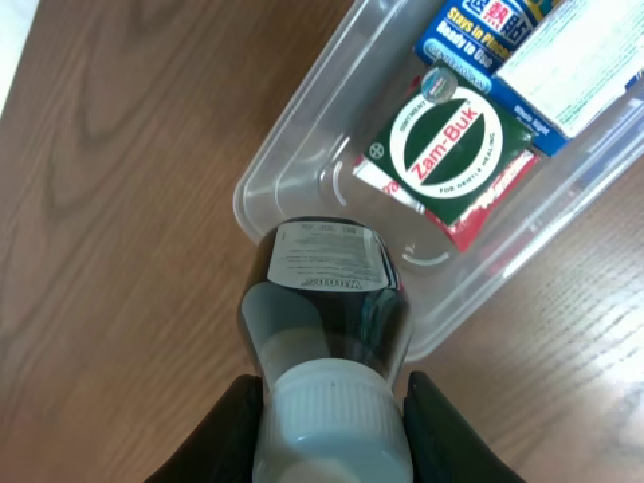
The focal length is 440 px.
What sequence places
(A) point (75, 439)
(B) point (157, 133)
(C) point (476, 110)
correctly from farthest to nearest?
(A) point (75, 439), (B) point (157, 133), (C) point (476, 110)

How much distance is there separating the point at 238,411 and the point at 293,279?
5.7 cm

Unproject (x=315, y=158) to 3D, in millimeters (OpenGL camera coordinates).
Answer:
(-4, 59, -314)

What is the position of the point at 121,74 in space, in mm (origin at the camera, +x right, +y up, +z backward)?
(-168, 140, -362)

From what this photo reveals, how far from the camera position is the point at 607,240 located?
265 mm

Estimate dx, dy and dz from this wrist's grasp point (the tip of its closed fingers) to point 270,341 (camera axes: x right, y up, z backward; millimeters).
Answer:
(-13, 7, -21)

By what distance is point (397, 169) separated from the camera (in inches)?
9.16

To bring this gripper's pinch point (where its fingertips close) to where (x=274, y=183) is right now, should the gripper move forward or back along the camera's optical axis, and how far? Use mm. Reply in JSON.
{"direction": "forward", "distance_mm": 135}

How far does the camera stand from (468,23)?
238 millimetres

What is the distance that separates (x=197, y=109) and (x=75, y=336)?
27.5cm

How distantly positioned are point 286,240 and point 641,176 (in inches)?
8.91

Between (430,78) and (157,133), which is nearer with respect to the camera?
(430,78)

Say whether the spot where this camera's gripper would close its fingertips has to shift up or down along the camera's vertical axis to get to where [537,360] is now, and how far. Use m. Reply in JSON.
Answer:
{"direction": "down", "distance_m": 0.046}

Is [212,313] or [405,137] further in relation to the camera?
[212,313]

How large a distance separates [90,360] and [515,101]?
1.475ft

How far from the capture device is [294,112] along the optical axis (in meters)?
0.214

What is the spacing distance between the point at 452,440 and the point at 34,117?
1.541 ft

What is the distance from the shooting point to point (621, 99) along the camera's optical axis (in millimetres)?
246

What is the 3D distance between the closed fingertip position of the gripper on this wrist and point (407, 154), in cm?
16.2

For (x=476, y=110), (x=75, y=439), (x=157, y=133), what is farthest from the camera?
(x=75, y=439)

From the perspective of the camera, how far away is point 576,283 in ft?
0.903

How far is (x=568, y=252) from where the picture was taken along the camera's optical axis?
10.76 inches

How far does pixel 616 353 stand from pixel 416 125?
0.648ft

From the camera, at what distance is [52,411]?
0.486 m

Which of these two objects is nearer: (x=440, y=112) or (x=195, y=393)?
(x=440, y=112)

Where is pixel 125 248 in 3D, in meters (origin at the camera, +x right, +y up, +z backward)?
(-0.181, -0.007, -0.399)

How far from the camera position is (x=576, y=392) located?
0.946 ft
